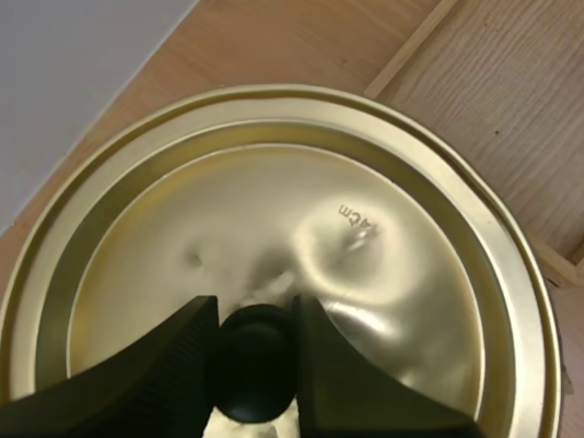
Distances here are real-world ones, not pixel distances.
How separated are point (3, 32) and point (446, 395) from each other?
401mm

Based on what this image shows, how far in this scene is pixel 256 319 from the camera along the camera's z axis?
4.68 inches

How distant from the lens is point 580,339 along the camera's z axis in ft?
0.779

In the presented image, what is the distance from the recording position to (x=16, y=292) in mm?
135

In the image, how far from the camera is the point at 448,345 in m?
0.134

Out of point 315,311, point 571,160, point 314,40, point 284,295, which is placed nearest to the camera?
point 315,311

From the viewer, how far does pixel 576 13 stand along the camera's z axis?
0.253 metres

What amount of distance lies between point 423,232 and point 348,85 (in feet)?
0.567

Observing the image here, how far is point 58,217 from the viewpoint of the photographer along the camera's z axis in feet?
0.454

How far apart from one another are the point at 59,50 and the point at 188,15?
105 mm

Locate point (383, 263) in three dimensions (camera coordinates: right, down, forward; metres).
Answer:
(0.030, 0.014, 0.138)

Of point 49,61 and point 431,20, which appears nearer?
point 431,20

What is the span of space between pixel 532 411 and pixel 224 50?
0.277 meters

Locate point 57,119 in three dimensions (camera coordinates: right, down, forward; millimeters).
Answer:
(-174, -74, 316)

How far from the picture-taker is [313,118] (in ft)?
0.434

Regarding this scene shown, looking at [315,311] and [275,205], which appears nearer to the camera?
[315,311]

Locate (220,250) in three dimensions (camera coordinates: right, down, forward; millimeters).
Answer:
(-24, 10, 143)

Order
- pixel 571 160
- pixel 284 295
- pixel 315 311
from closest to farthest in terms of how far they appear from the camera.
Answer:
pixel 315 311 < pixel 284 295 < pixel 571 160

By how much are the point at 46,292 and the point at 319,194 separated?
0.303 feet

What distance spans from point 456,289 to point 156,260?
99mm

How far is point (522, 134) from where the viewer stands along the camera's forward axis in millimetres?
249

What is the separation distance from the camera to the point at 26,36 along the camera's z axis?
0.332m
